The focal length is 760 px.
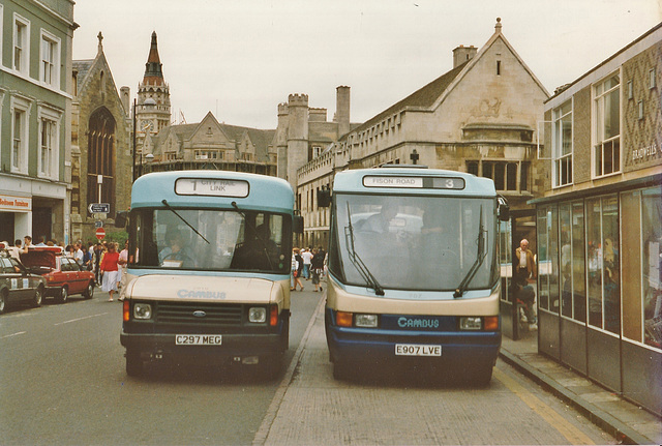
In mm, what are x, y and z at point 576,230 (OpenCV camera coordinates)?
(3190, 94, 9930)

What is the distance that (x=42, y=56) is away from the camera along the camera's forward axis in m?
34.0

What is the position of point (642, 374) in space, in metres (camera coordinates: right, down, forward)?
(3.12, 1.51, 7.64)

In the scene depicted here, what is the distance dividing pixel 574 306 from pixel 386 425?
13.3 ft

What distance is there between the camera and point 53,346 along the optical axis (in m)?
12.4

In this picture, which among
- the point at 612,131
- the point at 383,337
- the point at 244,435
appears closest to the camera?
the point at 244,435

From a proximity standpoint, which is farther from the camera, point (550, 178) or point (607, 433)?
point (550, 178)

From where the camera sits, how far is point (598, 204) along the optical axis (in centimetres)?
915

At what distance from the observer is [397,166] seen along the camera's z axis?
11.5 m

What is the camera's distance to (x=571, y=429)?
23.2 ft

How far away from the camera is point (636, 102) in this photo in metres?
22.4

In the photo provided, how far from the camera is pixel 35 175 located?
33.2m

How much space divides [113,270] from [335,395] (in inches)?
695

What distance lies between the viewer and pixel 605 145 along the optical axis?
82.0ft

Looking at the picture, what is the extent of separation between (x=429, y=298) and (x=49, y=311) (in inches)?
534

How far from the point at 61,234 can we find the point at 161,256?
1113 inches

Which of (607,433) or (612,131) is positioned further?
(612,131)

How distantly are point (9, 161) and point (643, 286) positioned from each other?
28515 mm

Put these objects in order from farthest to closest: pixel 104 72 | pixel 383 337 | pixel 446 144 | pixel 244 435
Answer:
pixel 104 72
pixel 446 144
pixel 383 337
pixel 244 435

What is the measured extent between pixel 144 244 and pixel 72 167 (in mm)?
49984

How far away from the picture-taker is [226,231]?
32.1 feet

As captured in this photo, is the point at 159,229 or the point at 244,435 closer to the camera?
the point at 244,435

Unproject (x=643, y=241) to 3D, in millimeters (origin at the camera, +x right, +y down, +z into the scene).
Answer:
(3176, 189, 7762)
